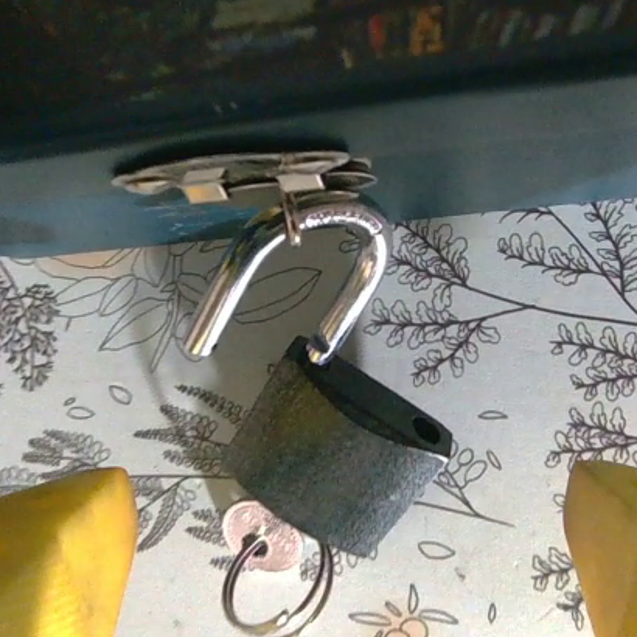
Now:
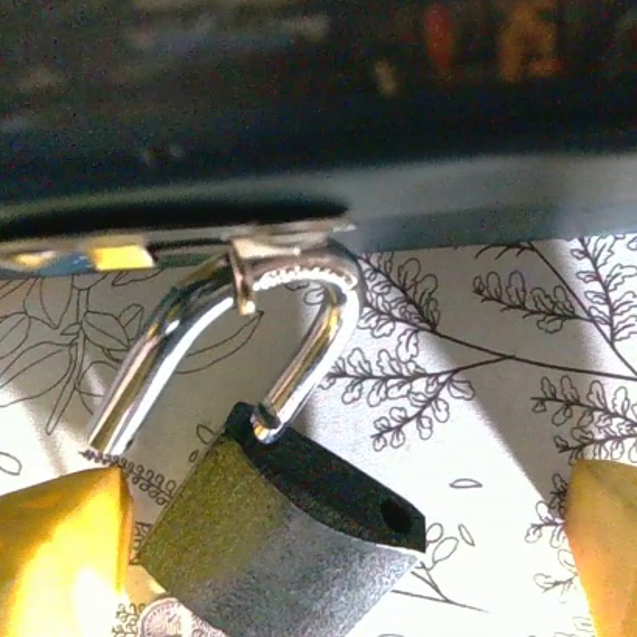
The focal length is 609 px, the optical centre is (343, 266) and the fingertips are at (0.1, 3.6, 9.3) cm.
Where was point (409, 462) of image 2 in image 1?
[443, 396]
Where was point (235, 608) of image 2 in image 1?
[297, 502]
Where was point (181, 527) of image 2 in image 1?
[254, 435]
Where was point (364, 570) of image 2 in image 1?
[399, 471]
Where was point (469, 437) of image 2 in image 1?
[496, 375]
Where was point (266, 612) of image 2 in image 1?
[321, 507]
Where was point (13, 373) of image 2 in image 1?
[124, 323]
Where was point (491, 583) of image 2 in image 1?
[516, 501]
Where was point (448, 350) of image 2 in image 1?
[477, 301]
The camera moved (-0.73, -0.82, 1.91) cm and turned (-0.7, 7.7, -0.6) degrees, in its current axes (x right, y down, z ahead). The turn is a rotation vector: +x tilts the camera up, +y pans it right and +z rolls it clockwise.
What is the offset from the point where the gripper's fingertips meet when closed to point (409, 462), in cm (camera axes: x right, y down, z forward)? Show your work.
Match in image 1: (443, 396)
Lens distortion: small
Corrected for the turn = (443, 396) rotated by (0.7, -7.7, 0.6) degrees = (359, 387)
Disparity in y = 387 - 462 = -75 px
Pixels from centre = 387 - 266 = 121 px
Depth = (focal length * move down - pixels from centre * move ahead) / disparity = (609 * (-0.82) - 121 * 1.91) / (-75) = (-499.38 - 231.11) / (-75) = -730.49 / (-75) = 9.7 cm
Right of the camera = (x - centre x) * depth / focal length = (409 - 343) * 9.7 / 609 = 1.1 cm
Down from the camera = (y - centre y) * depth / focal length = (462 - 266) * 9.7 / 609 = 3.1 cm
From the fingertips = (right, down, depth) - fingertips = (1.1, 3.1, 9.7) - (0.1, 3.6, 9.3) = (1.0, -0.5, 0.4) cm
Between the fingers? maybe
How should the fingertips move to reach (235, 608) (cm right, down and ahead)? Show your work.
Match in image 1: (297, 502)
Lens distortion: small
Corrected for the turn = (297, 502) rotated by (0.7, -7.7, 0.6) degrees = (211, 497)
Disparity in y = 497 - 608 = -111 px
Pixels from centre = 497 - 266 = 231 px
Depth = (focal length * move down - pixels from centre * move ahead) / disparity = (609 * (-0.82) - 231 * 1.91) / (-111) = (-499.38 - 441.21) / (-111) = -940.59 / (-111) = 8.5 cm
Right of the camera = (x - centre x) * depth / focal length = (235 - 343) * 8.5 / 609 = -1.5 cm
Down from the camera = (y - centre y) * depth / focal length = (608 - 266) * 8.5 / 609 = 4.8 cm
From the fingertips = (right, down, depth) - fingertips = (-1.5, 4.8, 8.5) - (0.1, 3.6, 9.3) = (-1.6, 1.2, -0.8) cm
Between the fingers? yes
